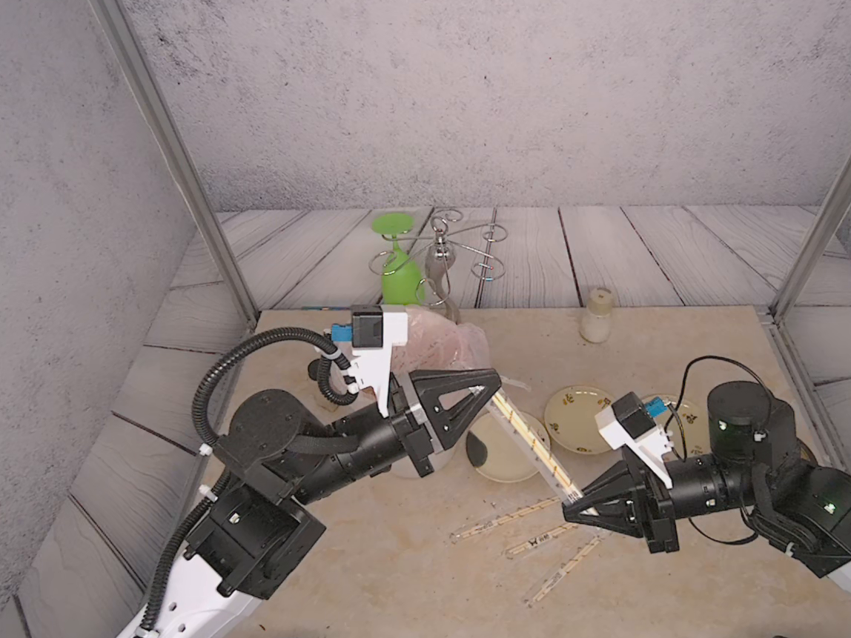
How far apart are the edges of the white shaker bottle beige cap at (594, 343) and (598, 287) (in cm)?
13.1
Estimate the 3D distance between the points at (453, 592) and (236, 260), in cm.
79.3
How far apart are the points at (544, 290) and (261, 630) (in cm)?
82.2
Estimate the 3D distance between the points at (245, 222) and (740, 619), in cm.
110.1
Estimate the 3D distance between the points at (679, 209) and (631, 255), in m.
0.132
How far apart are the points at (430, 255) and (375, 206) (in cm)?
21.2
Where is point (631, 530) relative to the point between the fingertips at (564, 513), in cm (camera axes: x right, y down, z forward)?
6.4, 1.1, -1.9
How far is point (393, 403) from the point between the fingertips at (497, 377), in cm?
10.2
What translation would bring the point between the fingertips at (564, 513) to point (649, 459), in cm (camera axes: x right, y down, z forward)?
7.3, -6.5, -4.8
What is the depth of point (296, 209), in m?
1.082
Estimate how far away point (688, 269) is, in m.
1.196
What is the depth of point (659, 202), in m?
1.074
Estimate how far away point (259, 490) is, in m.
0.420
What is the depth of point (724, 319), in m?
1.229
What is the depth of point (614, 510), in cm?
58.3
